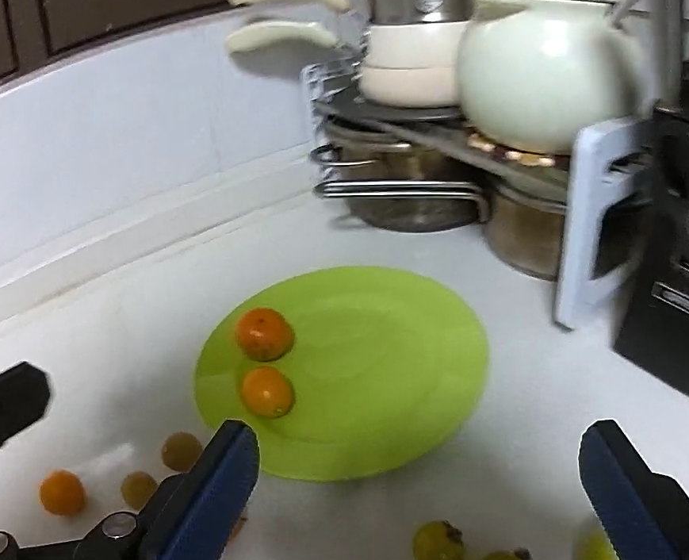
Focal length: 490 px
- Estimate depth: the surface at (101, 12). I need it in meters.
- 0.476 meters
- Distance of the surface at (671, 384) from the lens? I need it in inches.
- 11.5 inches
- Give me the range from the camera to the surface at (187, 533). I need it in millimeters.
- 77 millimeters
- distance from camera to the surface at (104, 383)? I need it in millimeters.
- 391 millimeters
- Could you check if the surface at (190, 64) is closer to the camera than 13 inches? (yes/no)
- No
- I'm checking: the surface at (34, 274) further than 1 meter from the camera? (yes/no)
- No
